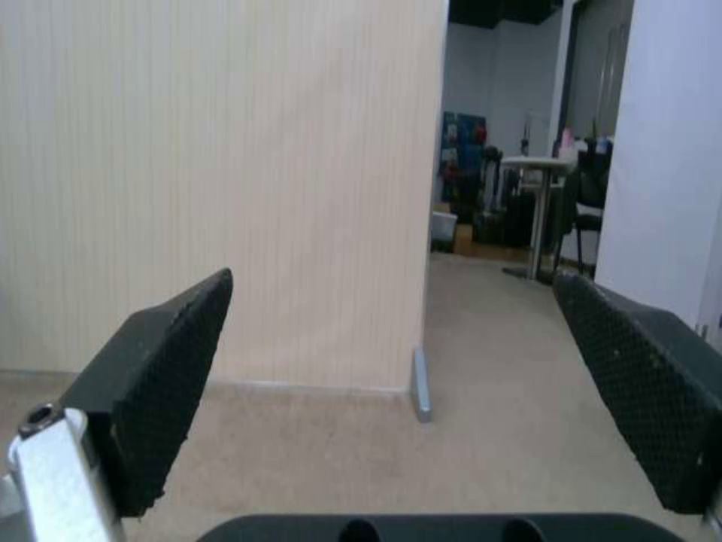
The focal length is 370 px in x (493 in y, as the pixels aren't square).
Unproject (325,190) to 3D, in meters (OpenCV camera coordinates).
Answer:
(-0.104, -0.159, 0.972)

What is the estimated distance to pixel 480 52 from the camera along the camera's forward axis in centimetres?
569.1

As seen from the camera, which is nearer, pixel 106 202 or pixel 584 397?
pixel 106 202

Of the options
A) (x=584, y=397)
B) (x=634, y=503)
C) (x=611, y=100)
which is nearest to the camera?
(x=634, y=503)

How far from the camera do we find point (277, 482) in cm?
71.4

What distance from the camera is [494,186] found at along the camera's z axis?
16.559 feet

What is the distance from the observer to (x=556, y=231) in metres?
2.458

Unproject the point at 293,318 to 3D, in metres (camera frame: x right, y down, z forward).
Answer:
(-0.200, 0.101, 1.037)

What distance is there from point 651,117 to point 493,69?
4.814 meters

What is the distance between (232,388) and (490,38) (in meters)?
5.992

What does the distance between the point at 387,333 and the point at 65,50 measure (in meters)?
0.977

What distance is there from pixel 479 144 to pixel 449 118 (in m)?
0.576

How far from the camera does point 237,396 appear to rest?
0.990m

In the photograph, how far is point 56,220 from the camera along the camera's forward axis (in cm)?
94.7

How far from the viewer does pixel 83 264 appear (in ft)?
3.196

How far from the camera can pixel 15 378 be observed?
3.181ft

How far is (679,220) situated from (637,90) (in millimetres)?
444

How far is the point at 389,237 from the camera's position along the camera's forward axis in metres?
1.006

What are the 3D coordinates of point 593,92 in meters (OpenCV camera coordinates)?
(2.558, -1.490, 4.046)

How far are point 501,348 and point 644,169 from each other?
0.748 m

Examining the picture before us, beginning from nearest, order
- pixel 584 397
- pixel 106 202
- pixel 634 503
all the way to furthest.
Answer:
pixel 634 503 → pixel 106 202 → pixel 584 397

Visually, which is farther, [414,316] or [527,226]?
[527,226]

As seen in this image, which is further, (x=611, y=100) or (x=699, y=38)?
(x=611, y=100)
